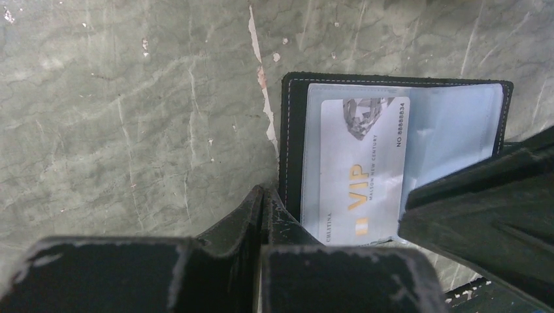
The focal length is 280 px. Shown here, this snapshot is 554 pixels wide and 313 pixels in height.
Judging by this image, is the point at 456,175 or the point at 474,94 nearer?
the point at 456,175

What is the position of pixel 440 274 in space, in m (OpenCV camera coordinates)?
(0.125, 0.088, 0.212)

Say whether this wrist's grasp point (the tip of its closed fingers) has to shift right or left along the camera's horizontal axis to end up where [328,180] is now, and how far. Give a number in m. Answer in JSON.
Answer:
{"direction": "right", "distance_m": 0.034}

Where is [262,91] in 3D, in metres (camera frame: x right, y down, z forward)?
(-0.007, -0.033, 0.140)

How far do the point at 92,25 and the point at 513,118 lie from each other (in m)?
0.25

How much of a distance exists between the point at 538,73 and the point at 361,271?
0.793 ft

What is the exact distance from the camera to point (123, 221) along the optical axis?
0.446 feet

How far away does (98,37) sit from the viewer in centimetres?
11.5

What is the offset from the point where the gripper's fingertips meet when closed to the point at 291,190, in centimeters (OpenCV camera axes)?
(1.4, 0.0, 0.2)

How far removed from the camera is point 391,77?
0.16 m

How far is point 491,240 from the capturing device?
4.09 inches

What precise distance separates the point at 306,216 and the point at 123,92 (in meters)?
0.11

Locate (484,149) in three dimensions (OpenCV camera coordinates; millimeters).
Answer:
(136, -6, 182)

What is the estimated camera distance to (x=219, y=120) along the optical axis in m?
0.14

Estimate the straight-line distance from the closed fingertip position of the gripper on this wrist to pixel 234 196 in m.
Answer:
0.02

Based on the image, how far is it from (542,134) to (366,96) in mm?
72

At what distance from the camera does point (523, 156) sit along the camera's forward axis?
107 millimetres

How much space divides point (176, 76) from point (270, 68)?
0.04 metres

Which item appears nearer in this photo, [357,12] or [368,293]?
[368,293]

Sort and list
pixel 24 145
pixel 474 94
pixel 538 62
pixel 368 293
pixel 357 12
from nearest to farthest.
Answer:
pixel 368 293 → pixel 24 145 → pixel 357 12 → pixel 474 94 → pixel 538 62

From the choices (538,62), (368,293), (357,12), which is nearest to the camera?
(368,293)

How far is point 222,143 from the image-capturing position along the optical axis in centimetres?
14.0

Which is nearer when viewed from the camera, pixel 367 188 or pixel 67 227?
pixel 67 227

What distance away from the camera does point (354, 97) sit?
0.15 m

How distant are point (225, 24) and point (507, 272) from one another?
0.15 metres

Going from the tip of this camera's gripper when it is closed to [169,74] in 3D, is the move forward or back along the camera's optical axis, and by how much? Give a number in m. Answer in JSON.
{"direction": "back", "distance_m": 0.023}

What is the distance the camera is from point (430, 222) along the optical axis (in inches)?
4.46
